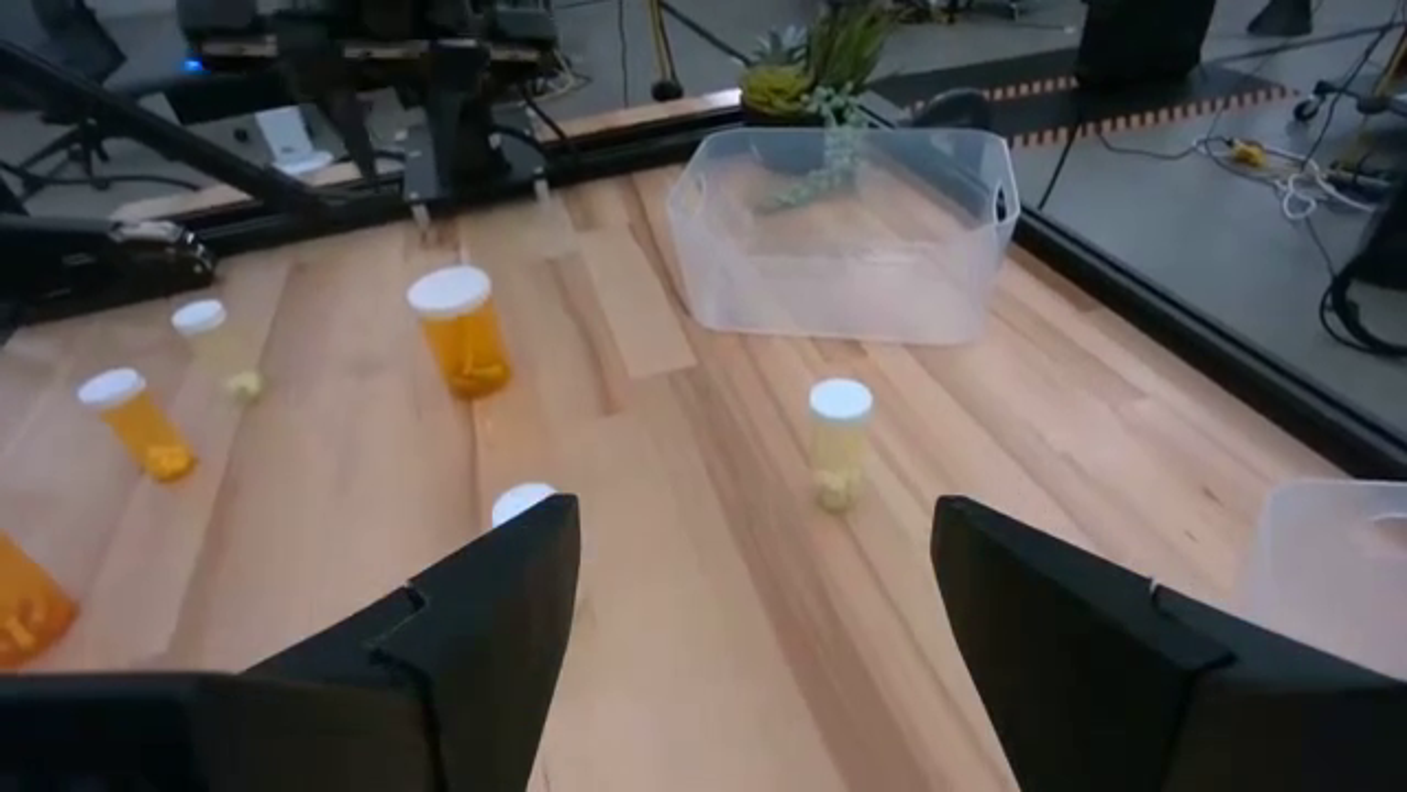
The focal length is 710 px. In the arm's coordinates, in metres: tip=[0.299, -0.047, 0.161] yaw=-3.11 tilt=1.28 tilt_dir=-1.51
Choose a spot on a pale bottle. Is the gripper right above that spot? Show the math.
Pale bottle: at (836, 443)
Where the gripper would land: below the picture
Offset right in the picture ~ 0.036 m
Offset up in the picture ~ 0.155 m
Picture right, in the arm's axes = (cos(yaw), sin(yaw)) = (cos(-3.11), sin(-3.11)) = (-1.000, -0.032)
Picture up, in the arm's axes = (-sin(yaw), cos(yaw)) = (0.032, -1.000)
Move = offset right * picture right + offset up * picture up = 0.036 * (-1.000, -0.032) + 0.155 * (0.032, -1.000) = (-0.031, -0.156) m
New position = tip + move = (0.299, -0.047) + (-0.031, -0.156) = (0.268, -0.203) m
Distance to move = sqrt((-0.031)**2 + (-0.156)**2) = 0.159 m
Lined up (within 0.02 m)? 0.159 >= 0.02, so no
